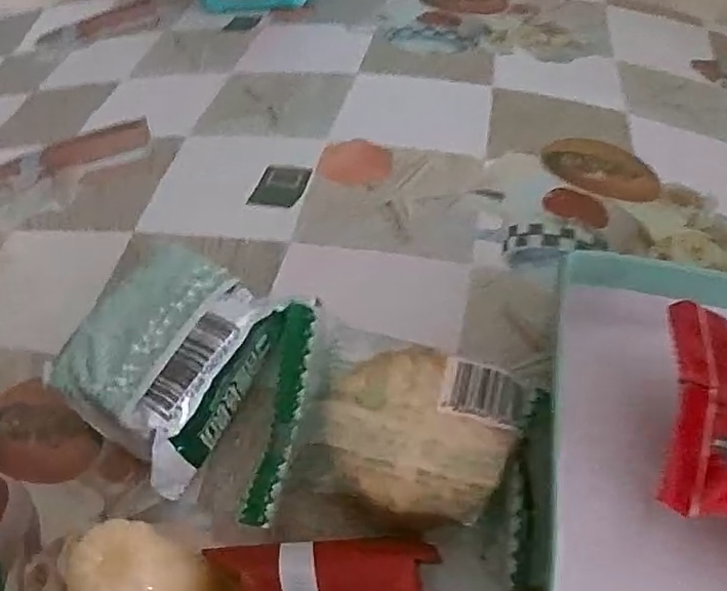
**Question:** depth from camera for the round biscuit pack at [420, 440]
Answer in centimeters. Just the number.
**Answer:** 15.8

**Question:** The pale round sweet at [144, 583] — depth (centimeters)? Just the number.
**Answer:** 12.3

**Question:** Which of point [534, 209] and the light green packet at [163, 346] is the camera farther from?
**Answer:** point [534, 209]

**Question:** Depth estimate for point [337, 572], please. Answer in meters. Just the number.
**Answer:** 0.131

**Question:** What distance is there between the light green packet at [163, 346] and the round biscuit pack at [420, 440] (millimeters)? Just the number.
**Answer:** 77

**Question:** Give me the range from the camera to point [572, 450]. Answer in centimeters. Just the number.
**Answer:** 17.4

